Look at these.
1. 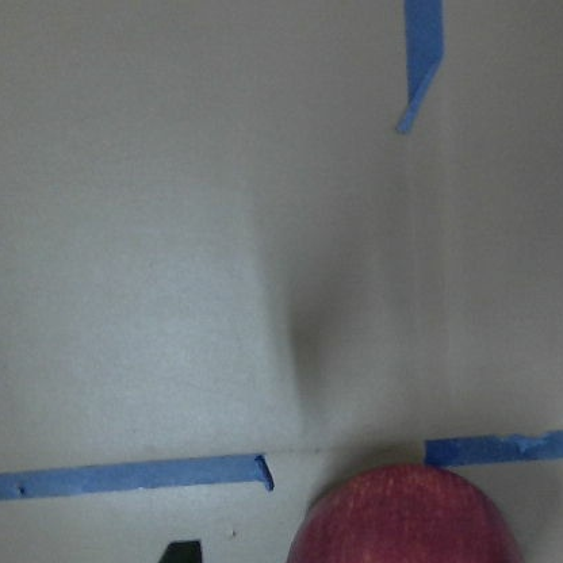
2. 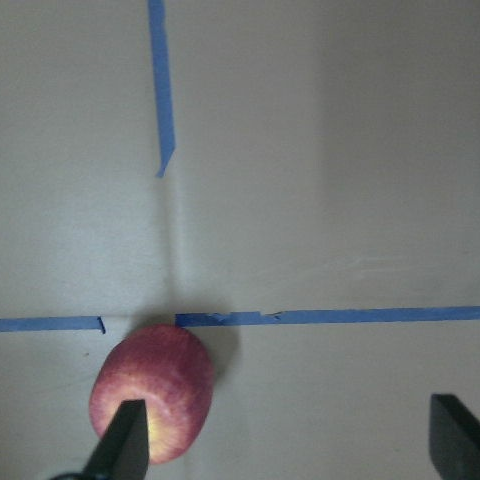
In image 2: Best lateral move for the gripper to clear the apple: right.
